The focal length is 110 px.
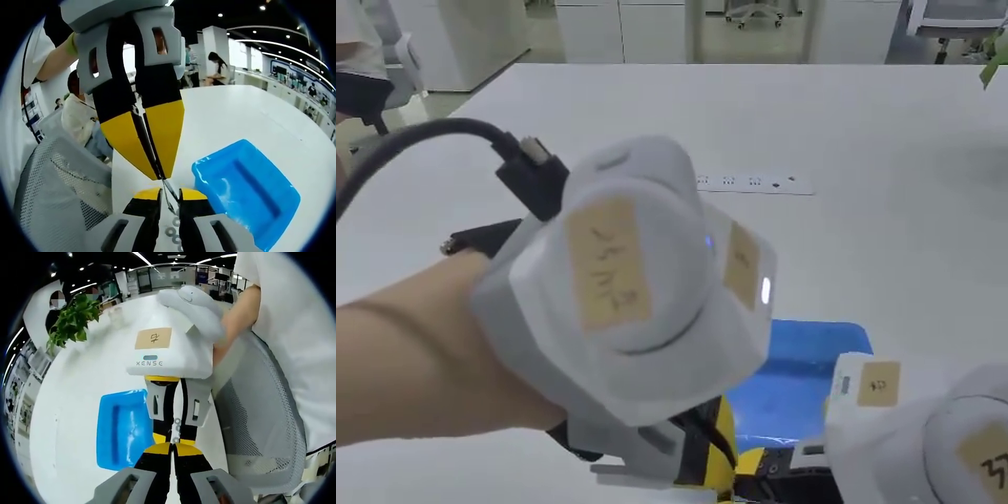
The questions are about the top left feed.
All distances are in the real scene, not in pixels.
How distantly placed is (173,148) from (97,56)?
0.252ft

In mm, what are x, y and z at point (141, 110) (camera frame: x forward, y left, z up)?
(467, 122, 108)

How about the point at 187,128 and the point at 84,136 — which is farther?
the point at 84,136

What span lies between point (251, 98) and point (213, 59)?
1.688m

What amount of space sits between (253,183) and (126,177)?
246 millimetres

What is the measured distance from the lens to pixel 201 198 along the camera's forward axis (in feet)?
0.253

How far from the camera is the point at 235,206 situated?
0.408 feet

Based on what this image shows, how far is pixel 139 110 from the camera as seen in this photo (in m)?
0.466

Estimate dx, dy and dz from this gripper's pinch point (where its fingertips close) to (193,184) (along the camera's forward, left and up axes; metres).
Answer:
(0.051, -0.038, -0.025)

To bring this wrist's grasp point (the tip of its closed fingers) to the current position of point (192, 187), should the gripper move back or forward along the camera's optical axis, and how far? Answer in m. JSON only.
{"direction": "forward", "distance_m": 0.045}

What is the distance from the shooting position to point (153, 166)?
6.8 centimetres

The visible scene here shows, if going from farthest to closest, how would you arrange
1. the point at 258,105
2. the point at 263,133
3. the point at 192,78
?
1. the point at 192,78
2. the point at 258,105
3. the point at 263,133

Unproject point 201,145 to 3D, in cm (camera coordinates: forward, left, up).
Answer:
(25.1, -7.6, -2.6)

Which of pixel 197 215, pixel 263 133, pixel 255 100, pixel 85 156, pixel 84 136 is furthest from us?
pixel 84 136

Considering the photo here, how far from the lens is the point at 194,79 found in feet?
7.450

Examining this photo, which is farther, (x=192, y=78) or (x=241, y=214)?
(x=192, y=78)

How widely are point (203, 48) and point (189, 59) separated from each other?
3.080m

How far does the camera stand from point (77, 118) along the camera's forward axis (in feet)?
1.945

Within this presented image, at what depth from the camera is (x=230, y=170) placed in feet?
0.590

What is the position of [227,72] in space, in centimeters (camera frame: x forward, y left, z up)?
(166.5, -109.5, 117.8)

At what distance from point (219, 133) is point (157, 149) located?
0.257 metres

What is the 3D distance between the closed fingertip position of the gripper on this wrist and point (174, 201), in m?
0.054

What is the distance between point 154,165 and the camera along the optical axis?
0.070 meters

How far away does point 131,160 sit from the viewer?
2.44 inches

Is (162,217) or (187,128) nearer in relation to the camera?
(162,217)

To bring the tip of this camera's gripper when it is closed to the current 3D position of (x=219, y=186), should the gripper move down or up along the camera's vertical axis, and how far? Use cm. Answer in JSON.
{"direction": "down", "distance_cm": 2.6}

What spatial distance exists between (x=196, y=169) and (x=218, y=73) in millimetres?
2225
